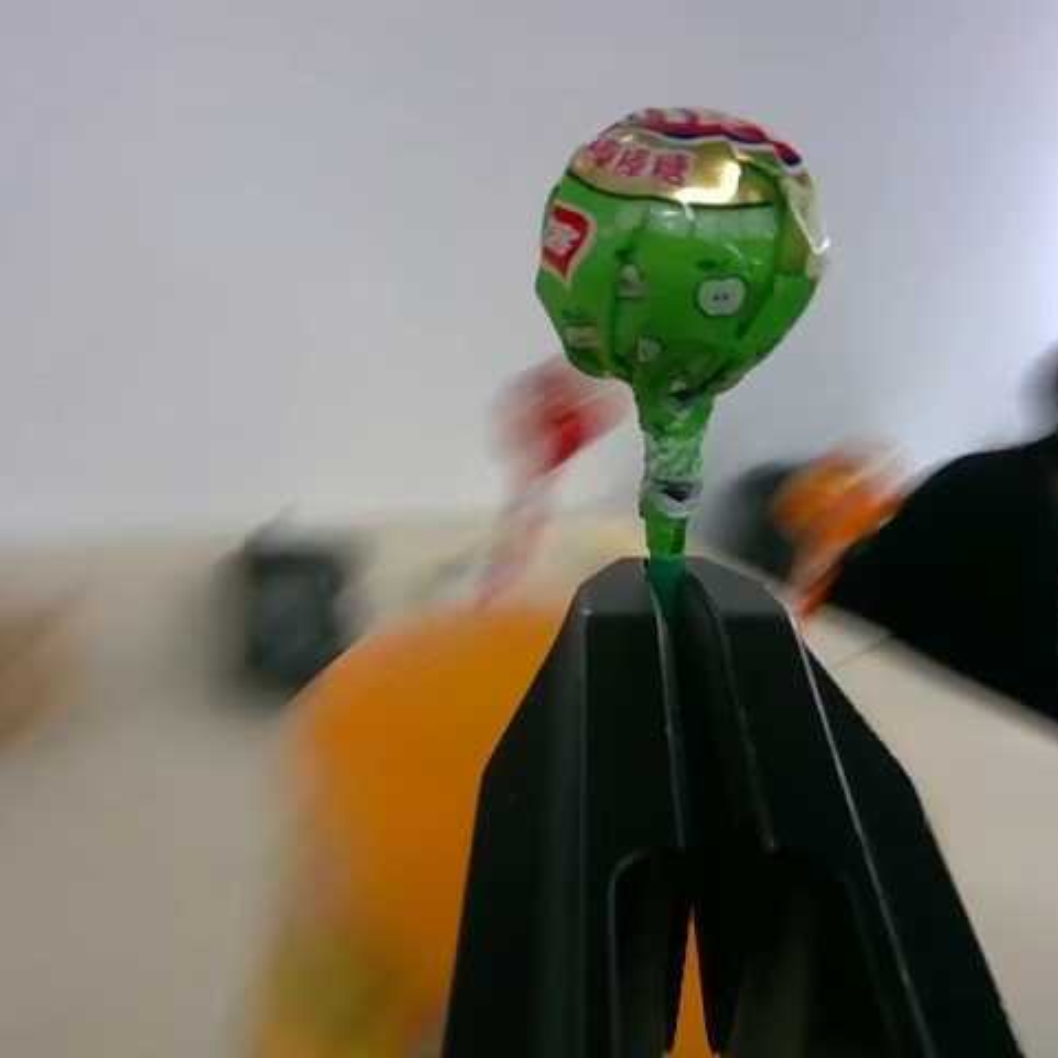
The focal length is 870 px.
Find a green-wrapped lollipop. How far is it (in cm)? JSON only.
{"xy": [684, 241], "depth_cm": 9.0}
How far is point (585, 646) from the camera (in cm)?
7.3
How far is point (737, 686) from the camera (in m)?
0.069
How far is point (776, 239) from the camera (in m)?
0.093
